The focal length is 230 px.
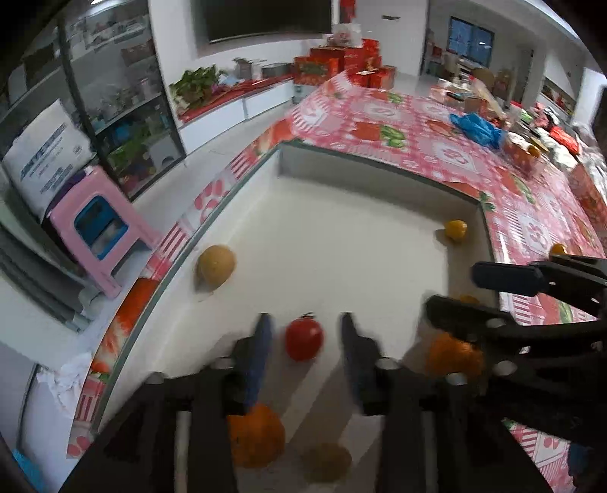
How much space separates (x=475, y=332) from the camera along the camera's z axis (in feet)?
0.259

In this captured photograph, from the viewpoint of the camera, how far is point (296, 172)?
230mm

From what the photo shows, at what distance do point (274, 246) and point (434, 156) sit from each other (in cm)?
27.1

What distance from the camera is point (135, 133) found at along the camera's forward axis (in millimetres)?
870

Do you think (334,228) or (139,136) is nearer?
(334,228)

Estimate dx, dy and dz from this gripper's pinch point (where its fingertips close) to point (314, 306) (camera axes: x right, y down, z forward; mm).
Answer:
(6, -3, 23)

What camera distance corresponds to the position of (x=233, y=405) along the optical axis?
6.4 cm

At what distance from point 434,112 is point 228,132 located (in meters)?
1.471

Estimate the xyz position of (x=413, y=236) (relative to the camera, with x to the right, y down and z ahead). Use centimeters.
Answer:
(9.4, -2.0, 18.9)

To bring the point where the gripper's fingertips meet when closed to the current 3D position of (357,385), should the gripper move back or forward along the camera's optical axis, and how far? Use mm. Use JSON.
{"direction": "back", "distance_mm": 60}

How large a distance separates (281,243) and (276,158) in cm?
9.4

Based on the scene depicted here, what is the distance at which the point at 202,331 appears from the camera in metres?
0.142

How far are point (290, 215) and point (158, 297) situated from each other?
0.127m

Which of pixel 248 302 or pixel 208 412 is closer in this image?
pixel 208 412

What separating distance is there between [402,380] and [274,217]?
0.544 ft

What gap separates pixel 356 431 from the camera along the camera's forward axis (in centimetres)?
10.6

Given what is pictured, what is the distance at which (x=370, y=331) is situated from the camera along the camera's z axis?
14.3 cm

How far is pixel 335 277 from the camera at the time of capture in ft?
0.547

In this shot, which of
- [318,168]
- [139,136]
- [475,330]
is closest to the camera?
[475,330]

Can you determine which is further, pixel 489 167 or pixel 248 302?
pixel 489 167

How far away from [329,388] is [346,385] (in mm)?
11

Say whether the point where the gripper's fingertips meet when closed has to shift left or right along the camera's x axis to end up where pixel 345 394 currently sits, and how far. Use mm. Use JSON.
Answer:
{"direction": "right", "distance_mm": 24}

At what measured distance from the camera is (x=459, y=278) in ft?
0.540

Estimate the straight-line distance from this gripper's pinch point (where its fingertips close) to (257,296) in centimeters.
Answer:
4.4

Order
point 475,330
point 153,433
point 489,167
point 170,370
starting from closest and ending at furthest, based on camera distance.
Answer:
point 153,433
point 475,330
point 170,370
point 489,167

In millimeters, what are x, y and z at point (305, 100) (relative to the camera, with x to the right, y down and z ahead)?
(-1, -245, 302)

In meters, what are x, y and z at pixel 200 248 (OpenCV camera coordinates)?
(-0.073, -0.008, 0.152)
